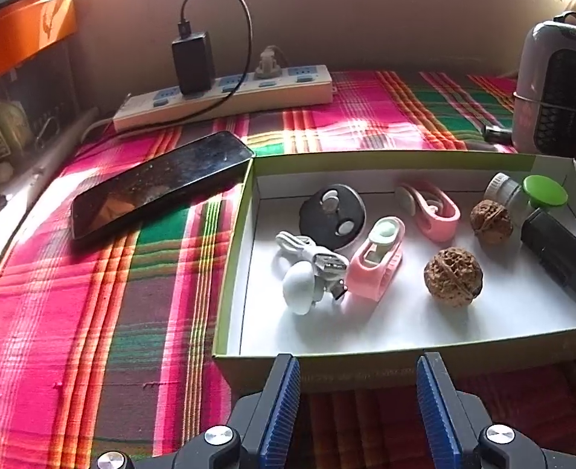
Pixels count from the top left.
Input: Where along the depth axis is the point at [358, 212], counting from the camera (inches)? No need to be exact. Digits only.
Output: 8
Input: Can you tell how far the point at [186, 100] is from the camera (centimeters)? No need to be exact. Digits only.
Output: 39
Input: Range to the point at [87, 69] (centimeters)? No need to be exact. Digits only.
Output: 50
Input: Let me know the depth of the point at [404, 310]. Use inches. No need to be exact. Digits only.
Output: 7
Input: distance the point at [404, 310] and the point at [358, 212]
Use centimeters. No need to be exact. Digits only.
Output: 6
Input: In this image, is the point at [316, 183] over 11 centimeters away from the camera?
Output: yes
